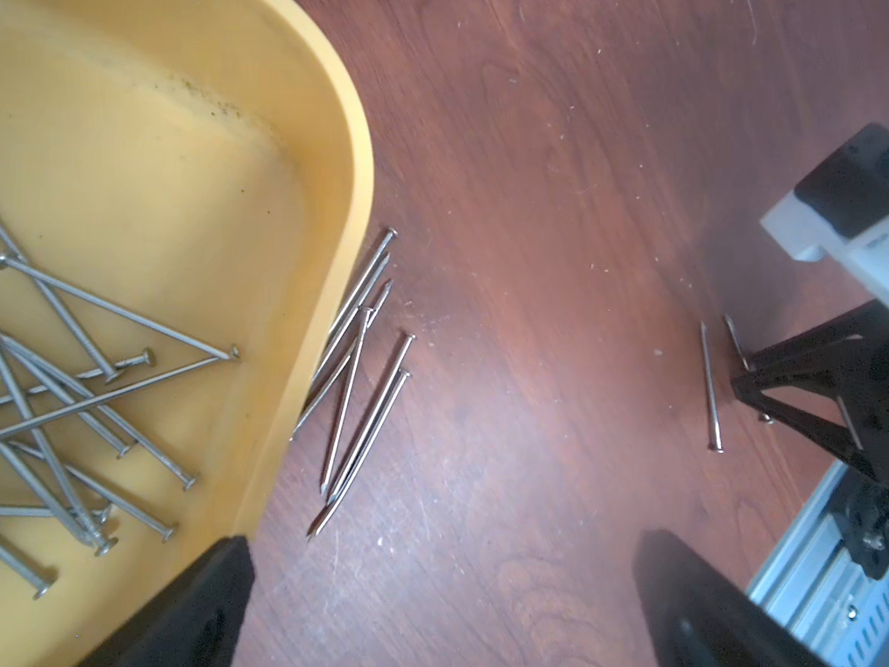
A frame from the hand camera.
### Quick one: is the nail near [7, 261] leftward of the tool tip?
Yes.

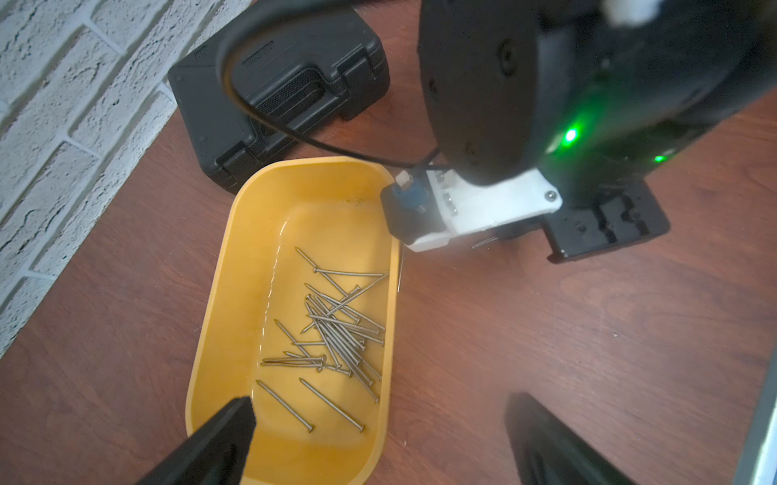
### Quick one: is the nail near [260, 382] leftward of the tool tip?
Yes.

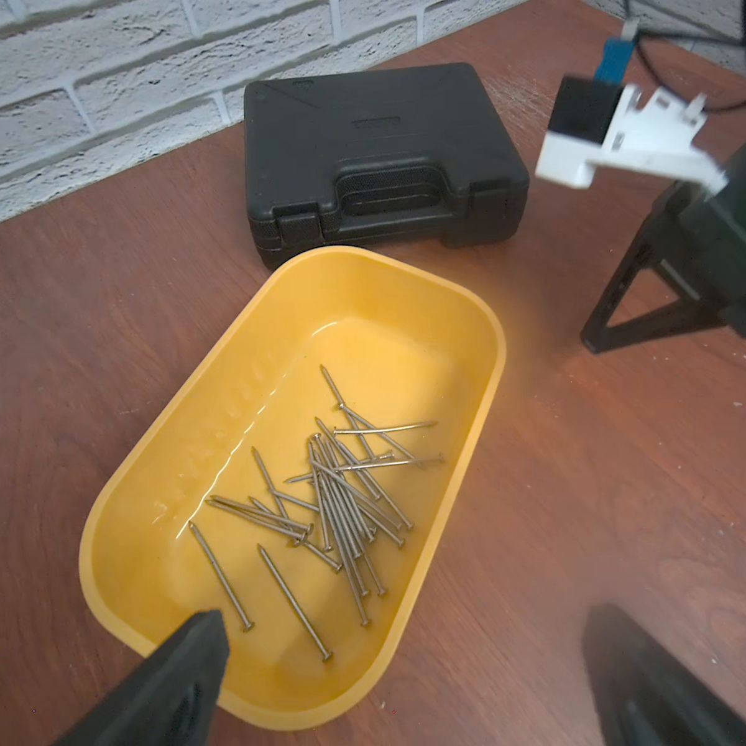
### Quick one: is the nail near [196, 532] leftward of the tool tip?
Yes.

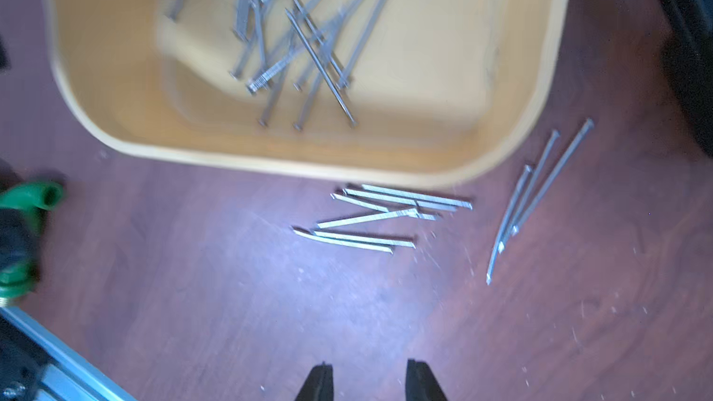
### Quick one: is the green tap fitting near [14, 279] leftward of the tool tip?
Yes.

